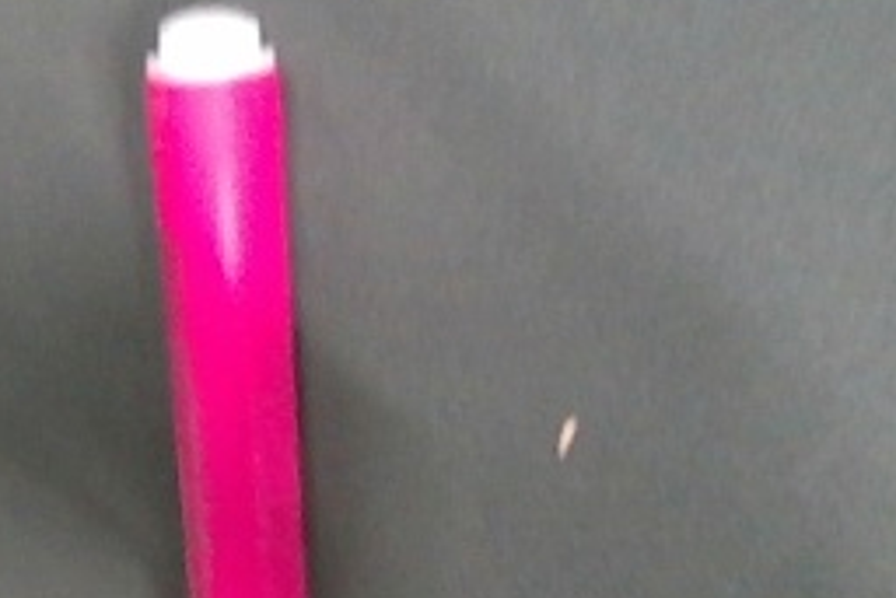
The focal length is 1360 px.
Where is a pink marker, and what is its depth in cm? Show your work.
Pixel: (211, 78)
Edges: (182, 498), (297, 491)
Size in the image = √((297 − 182)² + (498 − 491)²) = 115 px
True size ≈ 1.4 cm
Depth = focal length × true size / size in the image = 1360 × 1.4 / 115 = 16.6 cm
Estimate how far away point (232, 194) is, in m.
0.15
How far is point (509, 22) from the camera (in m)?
0.16
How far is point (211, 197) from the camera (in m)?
0.15
